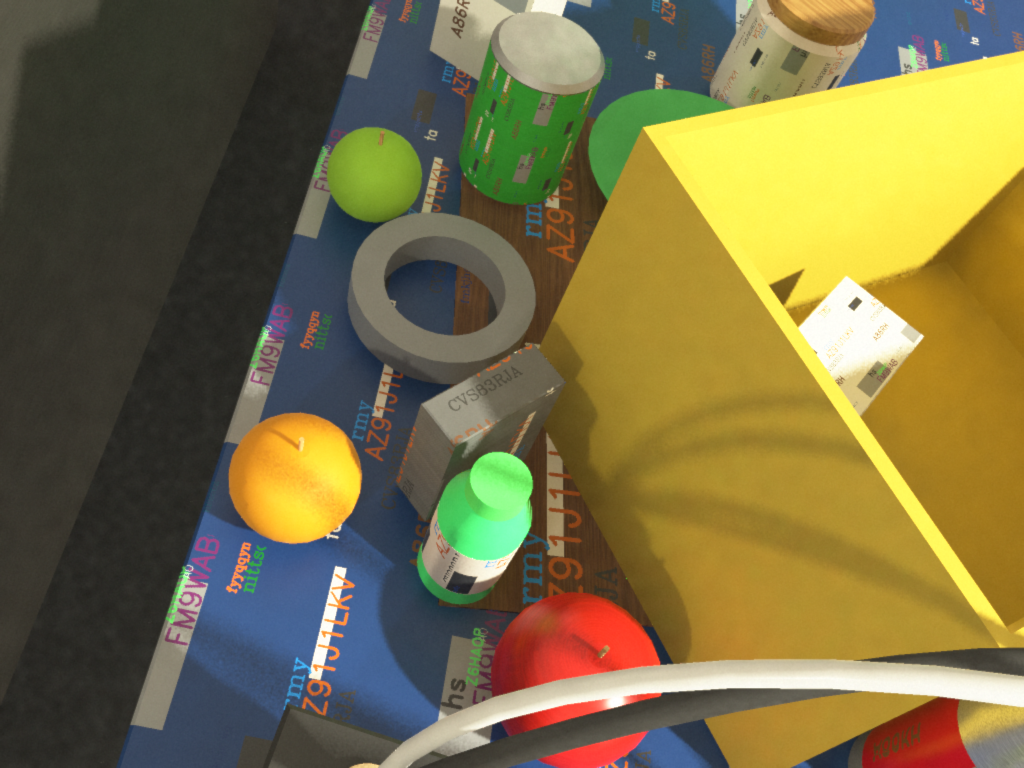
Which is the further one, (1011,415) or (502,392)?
(1011,415)

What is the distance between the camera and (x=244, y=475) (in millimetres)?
513

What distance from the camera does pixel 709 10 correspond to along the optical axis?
2.948 feet

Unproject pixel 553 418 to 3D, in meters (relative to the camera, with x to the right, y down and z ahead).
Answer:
(0.025, 0.020, 0.614)

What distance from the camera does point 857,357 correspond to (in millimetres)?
613

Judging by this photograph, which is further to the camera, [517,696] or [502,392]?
[502,392]

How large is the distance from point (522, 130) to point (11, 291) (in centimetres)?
57.2

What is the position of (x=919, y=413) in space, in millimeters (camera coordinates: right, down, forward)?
(277, 20, 703)

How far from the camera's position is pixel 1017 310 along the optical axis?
0.750 metres

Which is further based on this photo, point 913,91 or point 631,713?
point 913,91

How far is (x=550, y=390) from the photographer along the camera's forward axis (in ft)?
1.756

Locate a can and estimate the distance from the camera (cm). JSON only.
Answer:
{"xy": [529, 106], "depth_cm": 64.0}

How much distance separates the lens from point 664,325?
487mm

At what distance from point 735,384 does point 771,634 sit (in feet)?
0.396

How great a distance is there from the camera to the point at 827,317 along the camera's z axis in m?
0.625

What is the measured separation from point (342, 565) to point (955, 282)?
513 millimetres

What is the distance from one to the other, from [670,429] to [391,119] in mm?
352

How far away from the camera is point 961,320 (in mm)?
762
